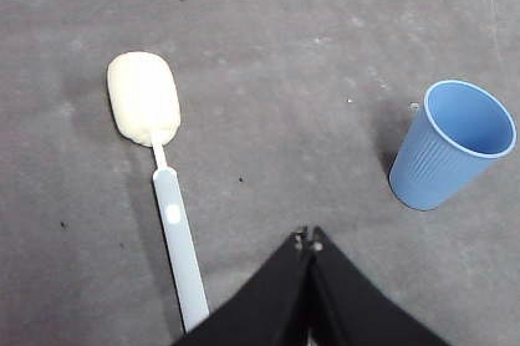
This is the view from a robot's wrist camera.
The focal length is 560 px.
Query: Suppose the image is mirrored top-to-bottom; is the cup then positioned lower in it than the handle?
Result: yes
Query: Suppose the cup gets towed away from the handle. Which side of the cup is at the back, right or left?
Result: left
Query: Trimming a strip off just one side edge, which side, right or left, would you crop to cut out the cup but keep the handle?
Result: right
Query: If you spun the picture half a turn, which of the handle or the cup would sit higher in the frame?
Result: the handle
